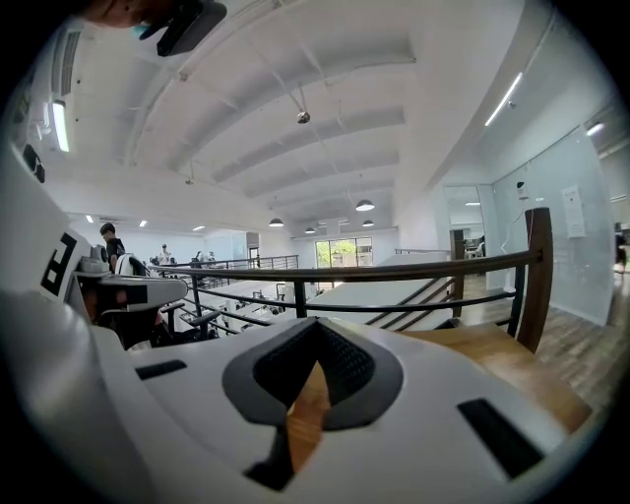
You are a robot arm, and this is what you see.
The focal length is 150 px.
(1) Taking depth into account, what's the distance between the surface at <339, 244> and the surface at <227, 125> in centimeters? Just the number.
Solution: 519
(2) Report the point-to-point distance between the surface at <282, 231> and the surface at <222, 179>. Give it in centimeters. Just the number.
Solution: 300
(3) please estimate depth for the surface at <282, 231>
Give it in centimeters. Just the number.
Solution: 614
(4) For this image, determine the depth of the surface at <190, 200>. Give it in centimeters. Just the number.
Solution: 371
(5) How far away from the viewer does the surface at <227, 125> sit in centimeters? Just the number.
Solution: 210
(6) In terms of distance to the camera, which is greater: the surface at <339, 244> or the surface at <222, 179>?
Solution: surface at <339, 244>
(7) Find how much deeper the surface at <209, 222> is than the surface at <210, 126> in this image. Give it in centimeters. Just the number.
Solution: 217
(8) Distance from the surface at <209, 222> to the surface at <190, 200> in centimeters? Just the number.
Solution: 95
